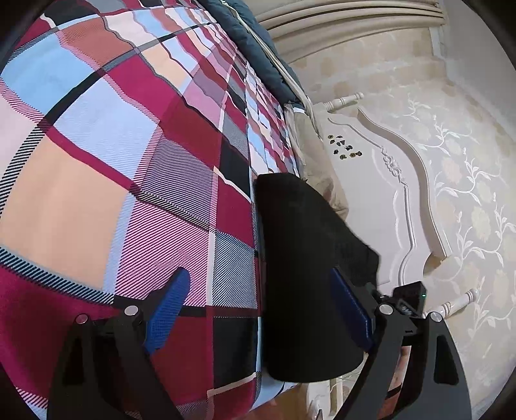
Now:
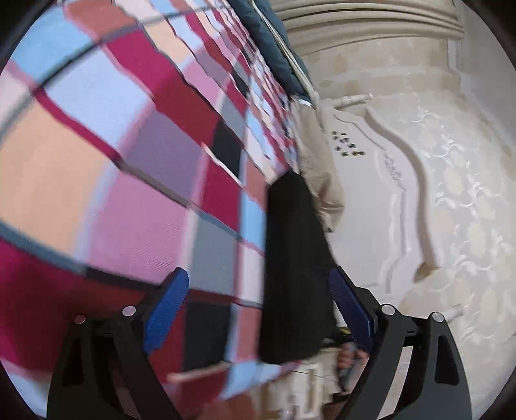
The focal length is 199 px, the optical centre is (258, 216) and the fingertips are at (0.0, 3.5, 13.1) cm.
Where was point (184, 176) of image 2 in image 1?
[198, 199]
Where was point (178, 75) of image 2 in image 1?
[179, 98]
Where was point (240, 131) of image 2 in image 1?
[244, 148]
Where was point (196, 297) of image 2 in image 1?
[221, 314]
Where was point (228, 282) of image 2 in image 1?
[249, 297]
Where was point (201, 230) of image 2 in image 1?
[219, 250]
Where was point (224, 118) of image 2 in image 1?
[228, 137]
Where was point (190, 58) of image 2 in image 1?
[187, 79]
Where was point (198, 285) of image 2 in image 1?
[222, 302]
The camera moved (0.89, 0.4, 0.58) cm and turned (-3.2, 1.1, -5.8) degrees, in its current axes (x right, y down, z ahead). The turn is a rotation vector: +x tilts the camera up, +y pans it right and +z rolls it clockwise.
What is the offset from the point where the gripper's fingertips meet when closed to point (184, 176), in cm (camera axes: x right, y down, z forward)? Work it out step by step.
In image 1: (198, 199)
Lens distortion: too large to triangulate
Depth ≈ 14.3 cm
Right of the camera ≈ -5.6 cm
Down from the camera ≈ -3.1 cm
Offset = (right, down, depth) - fingertips = (-5.6, -3.1, 14.3) - (0.0, 3.5, 13.1) = (-5.6, -6.6, 1.2) cm
Between the fingers? no
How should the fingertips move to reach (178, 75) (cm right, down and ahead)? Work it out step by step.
In image 1: (179, 98)
Lens distortion: too large to triangulate
Depth ≈ 14.7 cm
Right of the camera ≈ -7.9 cm
Down from the camera ≈ -13.8 cm
Offset = (right, down, depth) - fingertips = (-7.9, -13.8, 14.7) - (0.0, 3.5, 13.1) = (-7.9, -17.3, 1.6) cm
Between the fingers? no
